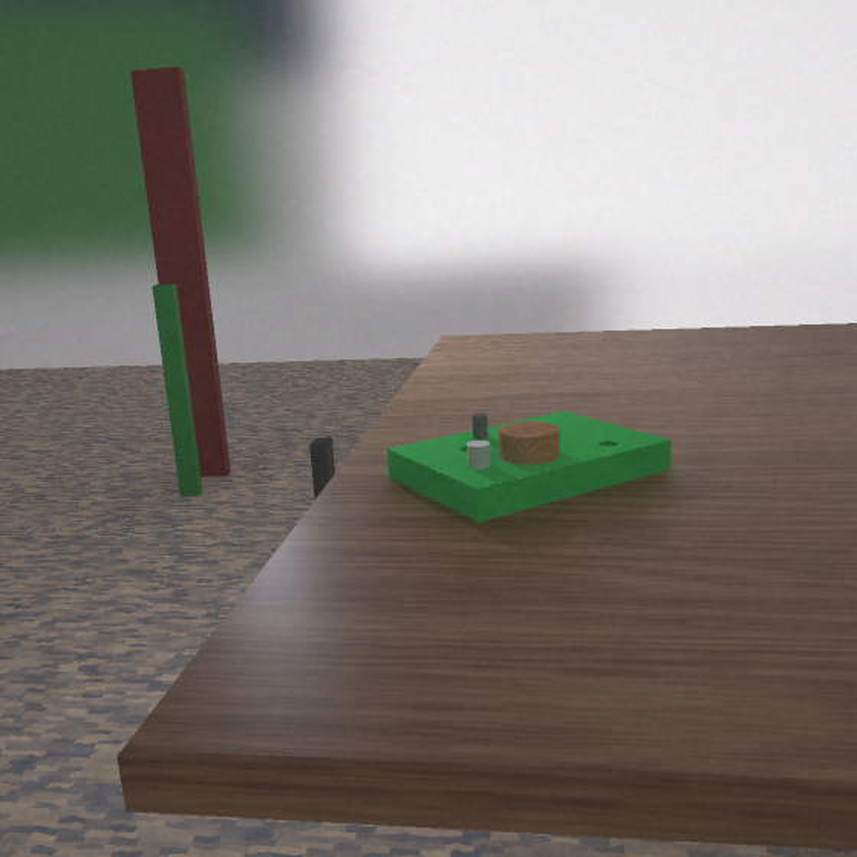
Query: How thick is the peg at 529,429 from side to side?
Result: around 4.4 cm
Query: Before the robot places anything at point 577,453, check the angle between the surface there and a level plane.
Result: around 1 deg
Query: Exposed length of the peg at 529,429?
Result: around 2.0 cm
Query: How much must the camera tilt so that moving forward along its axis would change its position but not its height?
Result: around 15 deg
